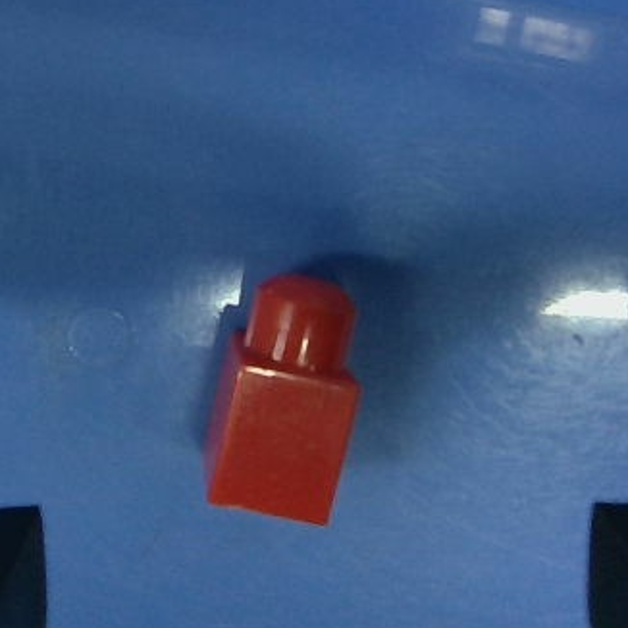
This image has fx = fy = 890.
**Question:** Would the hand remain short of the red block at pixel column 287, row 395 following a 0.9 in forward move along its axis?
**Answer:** Yes.

